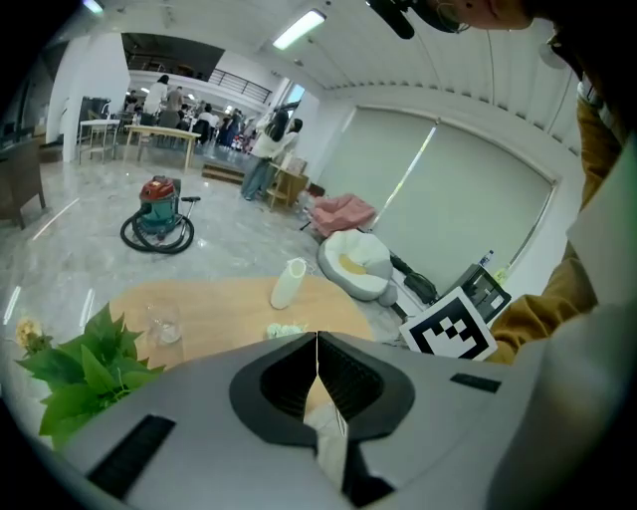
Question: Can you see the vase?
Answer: yes

